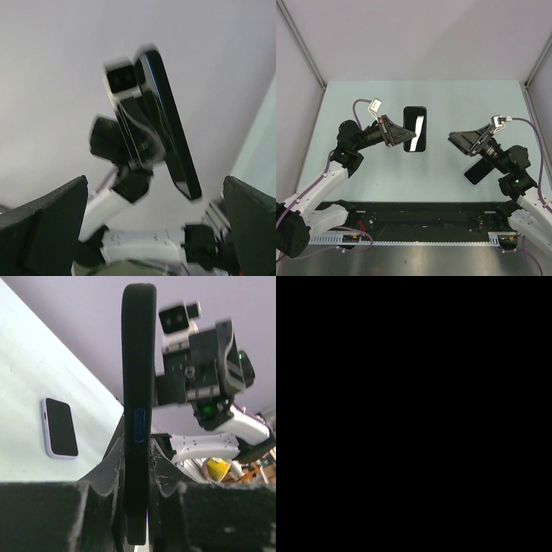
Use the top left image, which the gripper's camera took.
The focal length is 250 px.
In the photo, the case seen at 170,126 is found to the right of the gripper.
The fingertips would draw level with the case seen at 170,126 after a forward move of 7.5 cm.
